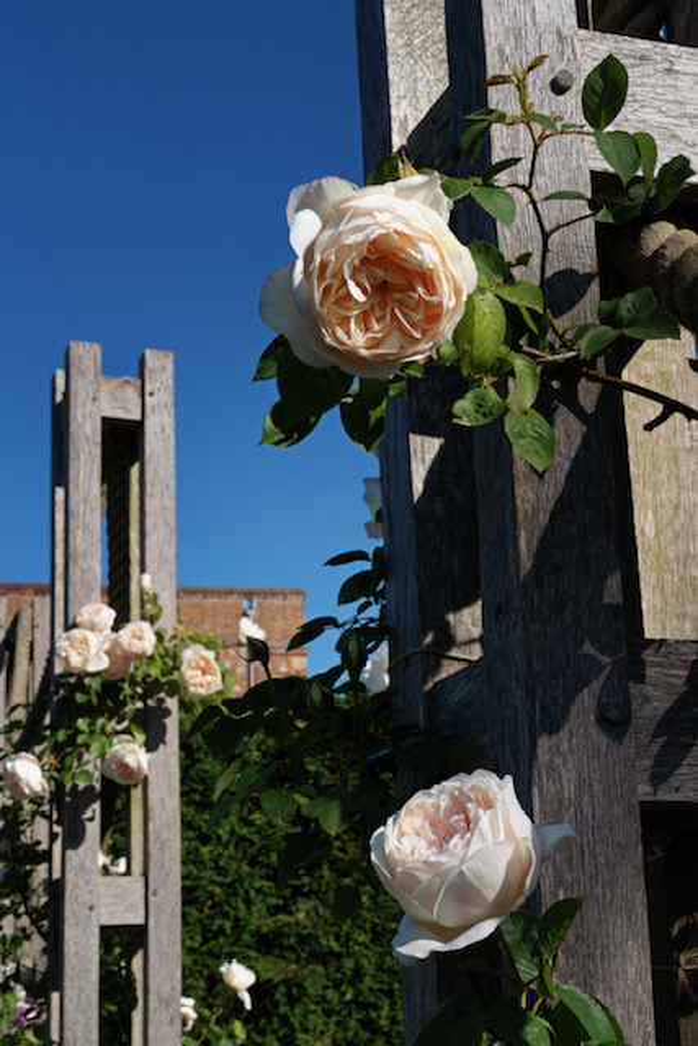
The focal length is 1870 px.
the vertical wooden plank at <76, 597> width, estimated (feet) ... 0.3
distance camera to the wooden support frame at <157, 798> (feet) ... 16.2
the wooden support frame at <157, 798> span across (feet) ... 1.2
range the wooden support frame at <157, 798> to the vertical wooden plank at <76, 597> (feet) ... 1.9
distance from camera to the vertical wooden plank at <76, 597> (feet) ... 16.6
